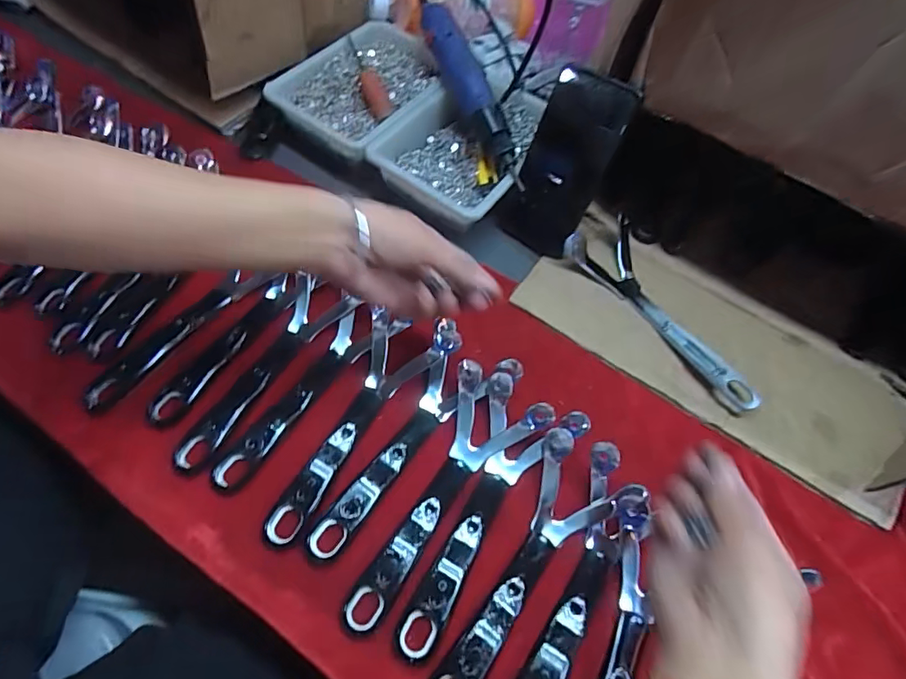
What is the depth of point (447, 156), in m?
0.544
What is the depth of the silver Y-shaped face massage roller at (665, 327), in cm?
50.1
